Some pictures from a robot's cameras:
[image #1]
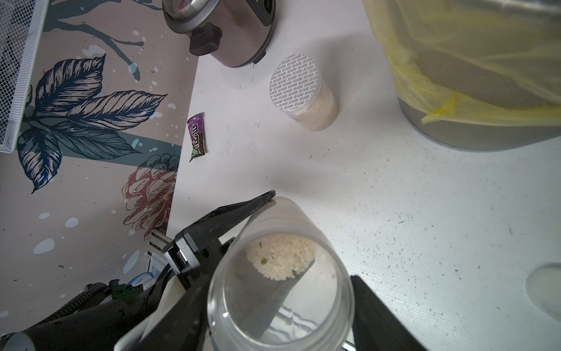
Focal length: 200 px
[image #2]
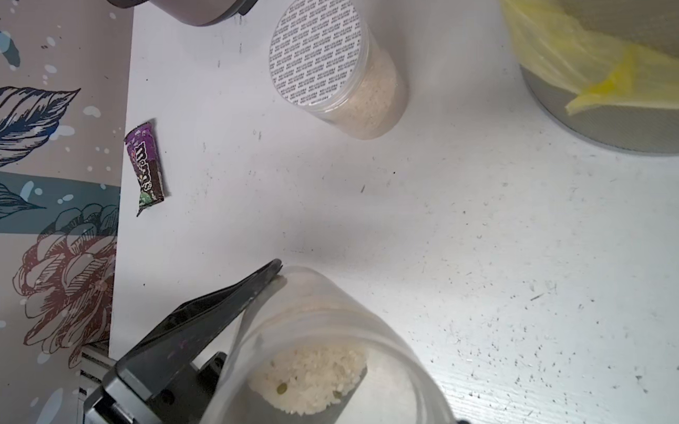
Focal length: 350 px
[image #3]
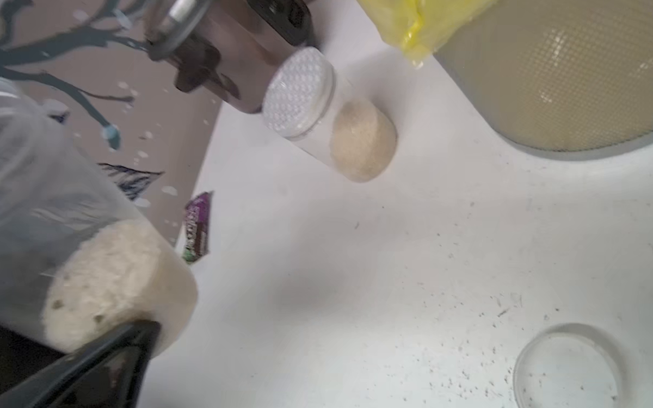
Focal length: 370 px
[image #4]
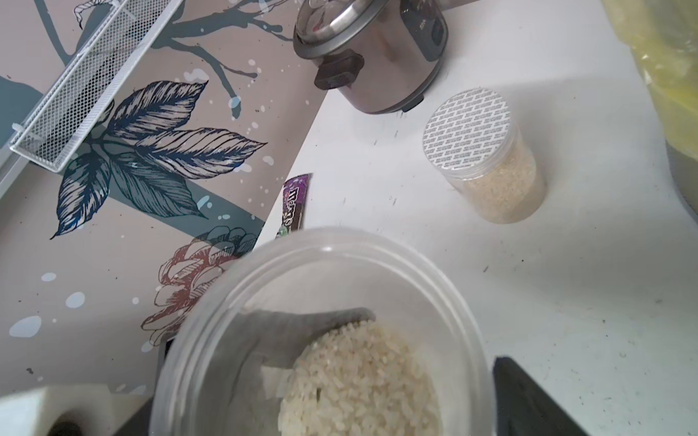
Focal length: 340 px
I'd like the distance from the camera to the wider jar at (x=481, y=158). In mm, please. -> 289 mm.
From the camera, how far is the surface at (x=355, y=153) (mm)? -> 589 mm.
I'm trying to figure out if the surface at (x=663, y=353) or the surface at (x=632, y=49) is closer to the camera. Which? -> The surface at (x=632, y=49).
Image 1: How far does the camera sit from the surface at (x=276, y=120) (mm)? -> 456 mm.
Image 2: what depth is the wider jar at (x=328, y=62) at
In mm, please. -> 275 mm.
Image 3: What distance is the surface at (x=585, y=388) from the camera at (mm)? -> 209 mm.
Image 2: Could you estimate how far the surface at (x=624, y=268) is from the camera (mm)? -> 285 mm.
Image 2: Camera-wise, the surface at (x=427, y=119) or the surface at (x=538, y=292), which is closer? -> The surface at (x=538, y=292).
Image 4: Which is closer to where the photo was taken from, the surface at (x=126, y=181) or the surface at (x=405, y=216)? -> The surface at (x=405, y=216).
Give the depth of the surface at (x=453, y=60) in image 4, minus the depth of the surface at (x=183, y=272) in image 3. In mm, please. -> 325 mm.
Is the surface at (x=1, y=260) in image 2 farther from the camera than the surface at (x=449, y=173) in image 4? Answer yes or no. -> Yes.
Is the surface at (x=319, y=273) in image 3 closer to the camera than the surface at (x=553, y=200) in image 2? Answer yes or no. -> No.
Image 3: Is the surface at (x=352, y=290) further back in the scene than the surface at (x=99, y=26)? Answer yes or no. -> No.
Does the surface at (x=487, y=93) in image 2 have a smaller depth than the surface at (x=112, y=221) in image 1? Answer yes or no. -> Yes.
